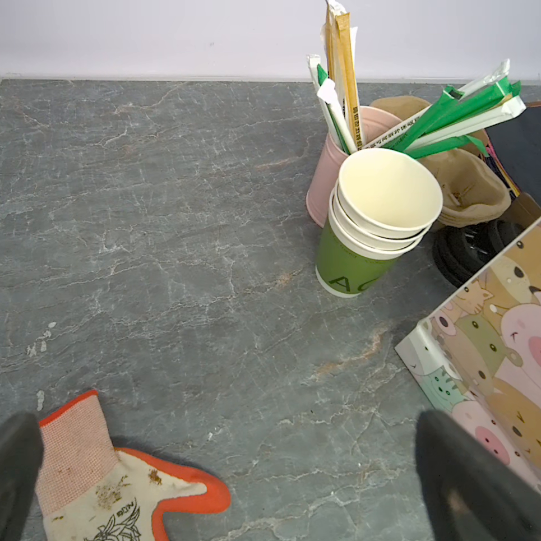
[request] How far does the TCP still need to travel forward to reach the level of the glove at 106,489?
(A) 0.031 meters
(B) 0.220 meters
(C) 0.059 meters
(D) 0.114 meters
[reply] (D) 0.114 meters
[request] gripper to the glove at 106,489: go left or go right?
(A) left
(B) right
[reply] (A) left
